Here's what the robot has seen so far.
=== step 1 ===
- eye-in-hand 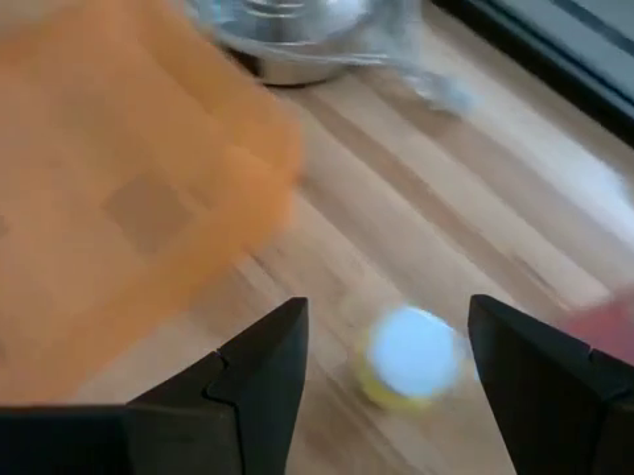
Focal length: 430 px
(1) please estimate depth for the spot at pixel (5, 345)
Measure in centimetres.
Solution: 23.2
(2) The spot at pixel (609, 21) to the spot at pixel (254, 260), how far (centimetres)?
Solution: 30.6
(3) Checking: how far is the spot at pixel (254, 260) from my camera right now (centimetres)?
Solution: 24.6
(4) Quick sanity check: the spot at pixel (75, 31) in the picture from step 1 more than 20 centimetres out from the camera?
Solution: Yes.
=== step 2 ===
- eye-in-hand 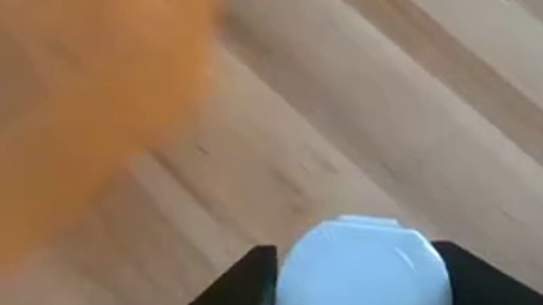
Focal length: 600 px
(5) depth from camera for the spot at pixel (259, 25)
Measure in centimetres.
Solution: 22.6
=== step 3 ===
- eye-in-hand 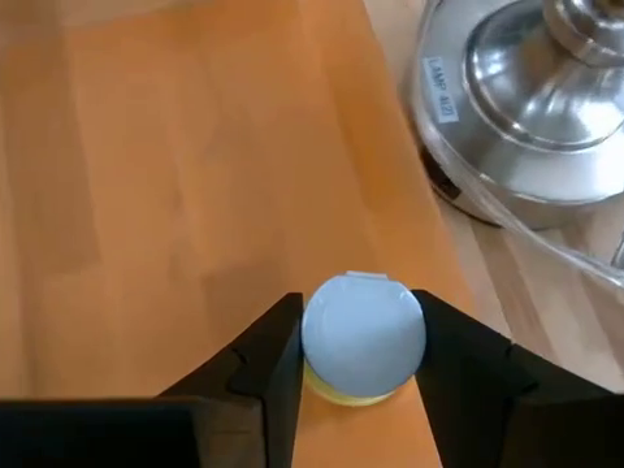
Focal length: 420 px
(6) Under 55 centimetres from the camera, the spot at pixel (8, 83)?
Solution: Yes.
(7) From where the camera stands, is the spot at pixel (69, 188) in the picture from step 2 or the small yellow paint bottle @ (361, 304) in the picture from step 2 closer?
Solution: small yellow paint bottle @ (361, 304) in the picture from step 2
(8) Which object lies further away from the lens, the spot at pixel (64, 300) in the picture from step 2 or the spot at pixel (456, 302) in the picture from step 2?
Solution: spot at pixel (64, 300) in the picture from step 2
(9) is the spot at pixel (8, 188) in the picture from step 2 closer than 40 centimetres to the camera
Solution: Yes.
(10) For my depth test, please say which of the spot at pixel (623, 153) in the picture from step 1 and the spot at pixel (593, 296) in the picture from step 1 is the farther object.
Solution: spot at pixel (623, 153) in the picture from step 1
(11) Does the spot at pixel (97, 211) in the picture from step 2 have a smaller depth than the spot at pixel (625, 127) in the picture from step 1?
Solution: Yes.
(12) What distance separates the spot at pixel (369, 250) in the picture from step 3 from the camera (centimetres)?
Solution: 20.7
